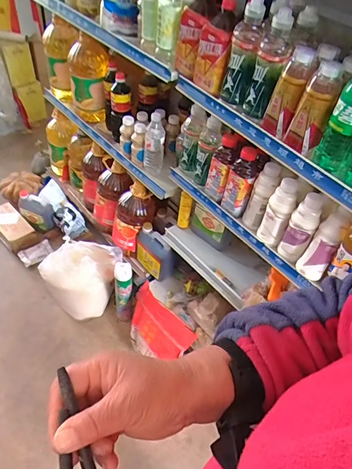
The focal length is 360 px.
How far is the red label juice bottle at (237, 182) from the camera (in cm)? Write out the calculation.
Opposite edges: (253, 147), (229, 213)
Real size ≈ 19.5 cm
Size in pixels = √((253 - 229)² + (213 - 147)²) = 70 px
Depth = focal length · real size / size in pixels = 360 · 19.5 / 70 = 100.3 cm
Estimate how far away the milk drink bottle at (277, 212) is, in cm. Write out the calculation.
Opposite edges: (293, 178), (264, 243)
Real size ≈ 18.5 cm
Size in pixels = √((293 - 264)² + (243 - 178)²) = 71 px
Depth = focal length · real size / size in pixels = 360 · 18.5 / 71 = 93.8 cm
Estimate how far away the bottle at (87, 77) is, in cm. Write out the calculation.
Opposite edges: (88, 36), (84, 120)
Real size ≈ 34.4 cm
Size in pixels = √((88 - 84)² + (120 - 36)²) = 84 px
Depth = focal length · real size / size in pixels = 360 · 34.4 / 84 = 147.4 cm
